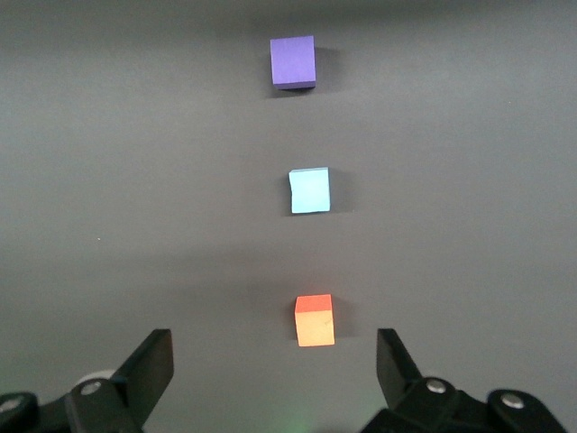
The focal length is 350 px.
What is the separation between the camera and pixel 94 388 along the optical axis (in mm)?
108

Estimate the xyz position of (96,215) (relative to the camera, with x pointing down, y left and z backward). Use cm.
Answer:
(-0.5, 35.2, -62.7)

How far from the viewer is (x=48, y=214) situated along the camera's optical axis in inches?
24.96

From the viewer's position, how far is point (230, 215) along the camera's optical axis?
0.61 m

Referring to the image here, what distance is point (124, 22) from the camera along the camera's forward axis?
21.66 inches

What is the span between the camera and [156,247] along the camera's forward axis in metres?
0.63

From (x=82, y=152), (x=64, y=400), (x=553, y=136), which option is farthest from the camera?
(x=82, y=152)

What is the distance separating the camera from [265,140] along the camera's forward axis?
57.5 cm

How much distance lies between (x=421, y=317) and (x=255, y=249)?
320 millimetres

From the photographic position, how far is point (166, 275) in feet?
2.11

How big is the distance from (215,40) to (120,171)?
0.28 m

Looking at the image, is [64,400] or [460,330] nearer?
[64,400]

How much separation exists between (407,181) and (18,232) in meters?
0.71

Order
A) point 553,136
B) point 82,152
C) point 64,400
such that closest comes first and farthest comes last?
1. point 64,400
2. point 553,136
3. point 82,152

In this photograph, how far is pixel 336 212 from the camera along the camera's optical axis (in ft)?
1.94

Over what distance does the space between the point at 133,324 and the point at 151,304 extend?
58 millimetres

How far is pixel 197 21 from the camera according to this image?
0.54 metres

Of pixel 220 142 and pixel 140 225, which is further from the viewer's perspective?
pixel 140 225

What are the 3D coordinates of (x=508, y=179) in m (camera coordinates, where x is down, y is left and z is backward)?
(-0.062, -0.349, -0.557)

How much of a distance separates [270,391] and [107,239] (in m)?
0.42

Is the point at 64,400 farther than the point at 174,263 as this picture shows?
No

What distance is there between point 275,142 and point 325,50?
0.16m

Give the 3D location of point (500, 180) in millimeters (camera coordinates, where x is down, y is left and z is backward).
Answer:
(-60, -339, -558)
